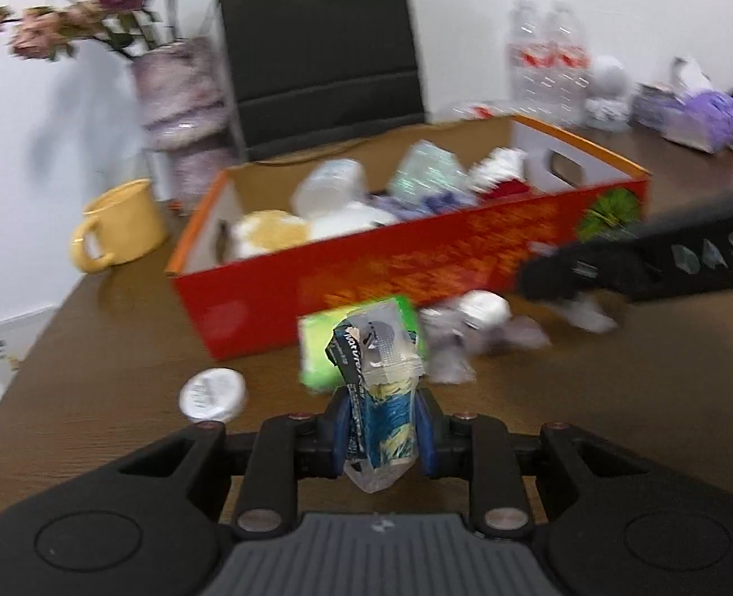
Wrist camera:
<question>Tell me how far into the scene the round white lid at [213, 396] sits, measured from the camera. Roughly is fine.</question>
<answer>0.23 m</answer>
<question>depth of the yellow mug at [117, 226]
Roughly is fine.</question>
<answer>0.43 m</answer>
<question>Is the spot at pixel [646, 90] nearer to the camera than the spot at pixel [494, 366], or the other way round?</question>
<answer>the spot at pixel [494, 366]</answer>
